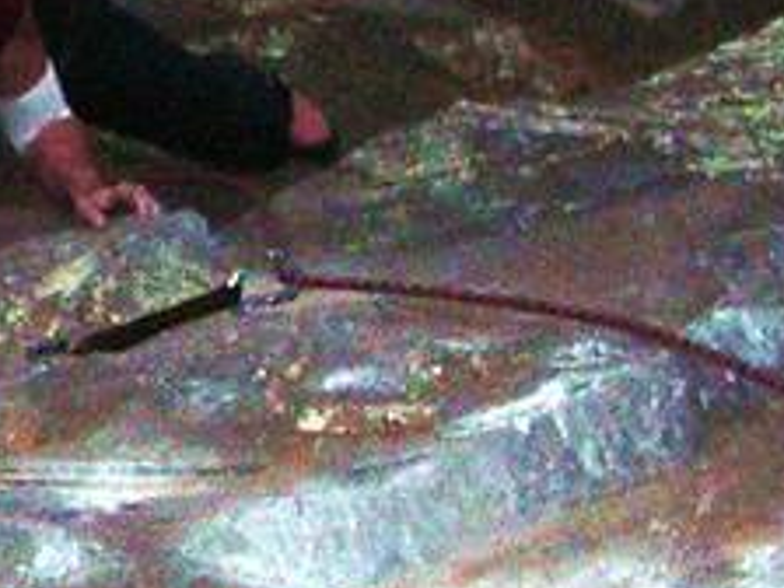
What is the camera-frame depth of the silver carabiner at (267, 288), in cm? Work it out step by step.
Edge pixels: (226, 286), (298, 286)
Physical span across the view ≈ 8.4 cm
Span in the image = 298 − 226 = 72 px
Focal length ≈ 2890 px
Depth = focal length × physical span / span in the image = 2890 × 8.4 / 72 = 337.2 cm
